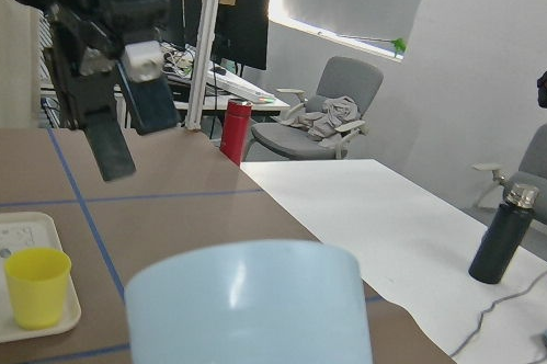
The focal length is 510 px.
### Estimate the physical length of the cup seen at [36, 272] from the picture.
Around 9.9 centimetres, longest side.

### What would you say the width of the cup seen at [36, 272] is?
Best guess: 6.6 centimetres.

### In this picture, how far from the camera is the cup seen at [36, 272]?
The depth is 63.9 centimetres.

